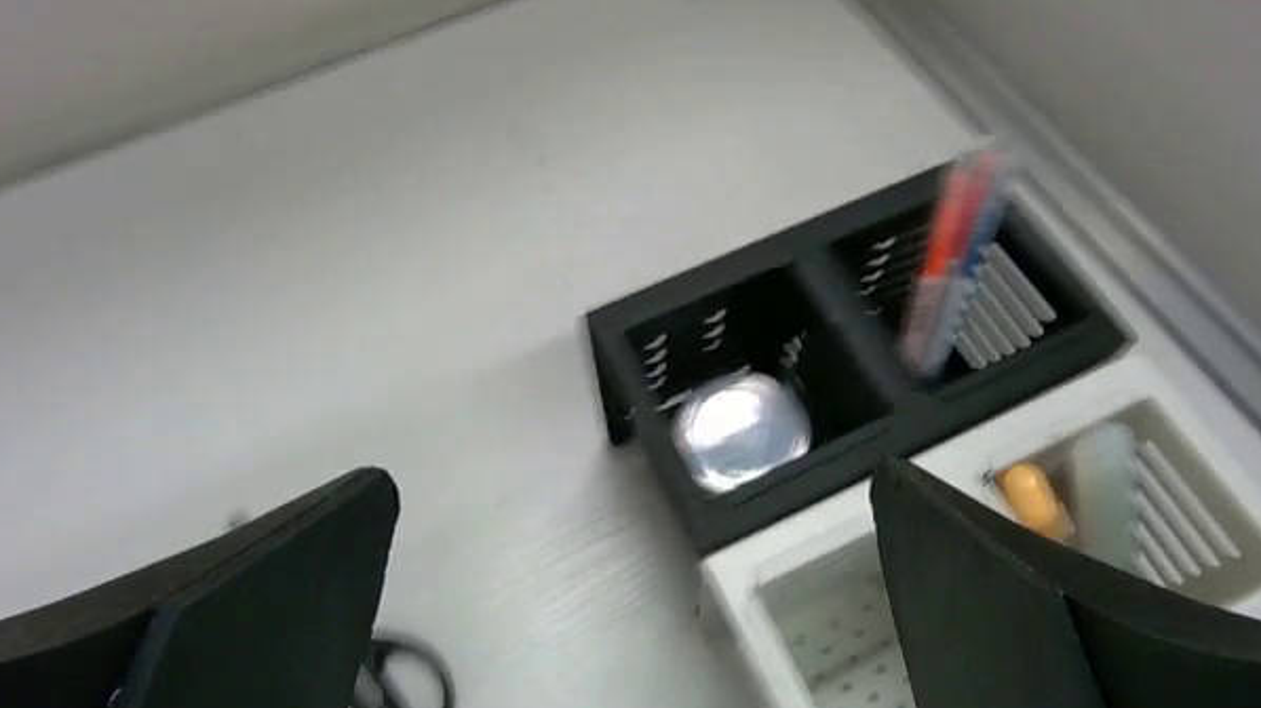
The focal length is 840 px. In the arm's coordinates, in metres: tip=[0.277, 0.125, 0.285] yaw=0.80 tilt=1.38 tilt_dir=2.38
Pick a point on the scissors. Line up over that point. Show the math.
Scissors: pixel (378, 704)
Spot straight below the gripper: (663, 698)
Error right in the picture ≈ -0.131 m
Error up in the picture ≈ -0.003 m
Picture right, in the arm's axes = (cos(yaw), sin(yaw)) = (cos(0.80), sin(0.80)) = (0.697, 0.717)
Picture up, in the arm's axes = (-sin(yaw), cos(yaw)) = (-0.717, 0.697)
Move = error right * picture right + error up * picture up = -0.131 * (0.697, 0.717) + (-0.003) * (-0.717, 0.697) = (-0.089, -0.096) m
Target = tip + move = (0.277, 0.125) + (-0.089, -0.096) = (0.188, 0.029) m
Length of the move = sqrt((-0.089)^2 + (-0.096)^2) = 0.131 m
Already lined up (within 0.02 m)? 0.131 >= 0.02, so no
